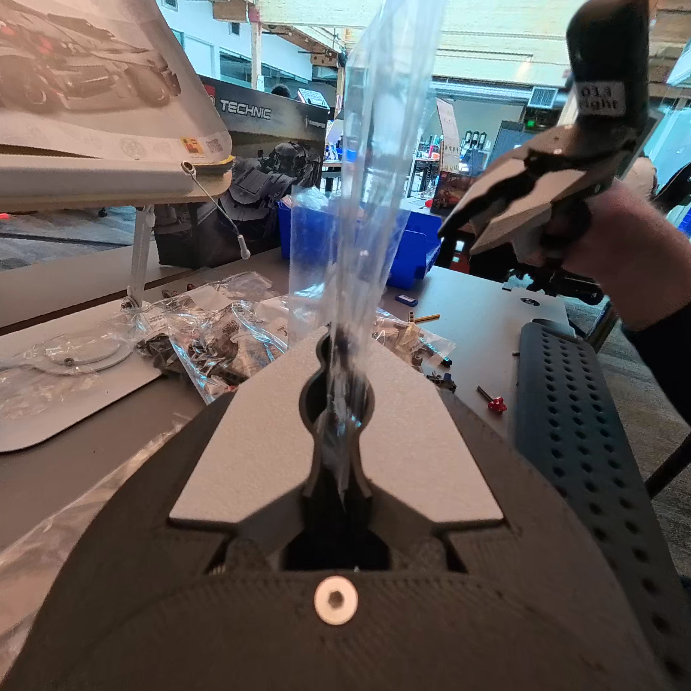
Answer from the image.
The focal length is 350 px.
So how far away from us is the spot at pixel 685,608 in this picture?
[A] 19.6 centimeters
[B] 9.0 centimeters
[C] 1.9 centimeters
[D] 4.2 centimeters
[A] 19.6 centimeters
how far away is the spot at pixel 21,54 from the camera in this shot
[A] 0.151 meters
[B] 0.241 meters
[B] 0.241 meters
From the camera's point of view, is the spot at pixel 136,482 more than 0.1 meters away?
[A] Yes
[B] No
[B] No
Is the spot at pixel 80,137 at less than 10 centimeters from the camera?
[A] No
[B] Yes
[A] No
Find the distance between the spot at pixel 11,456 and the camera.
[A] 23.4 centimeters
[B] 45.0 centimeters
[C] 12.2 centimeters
[A] 23.4 centimeters
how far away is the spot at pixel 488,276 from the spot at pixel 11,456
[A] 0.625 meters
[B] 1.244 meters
[B] 1.244 meters
